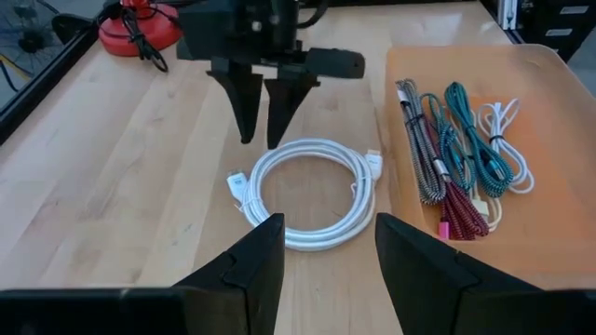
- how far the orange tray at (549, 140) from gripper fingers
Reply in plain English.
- I'd put it at 36 centimeters.
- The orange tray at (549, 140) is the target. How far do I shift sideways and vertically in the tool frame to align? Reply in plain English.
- It's 28 centimeters to the right and 3 centimeters down.
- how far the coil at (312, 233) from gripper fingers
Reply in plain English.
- I'd put it at 17 centimeters.
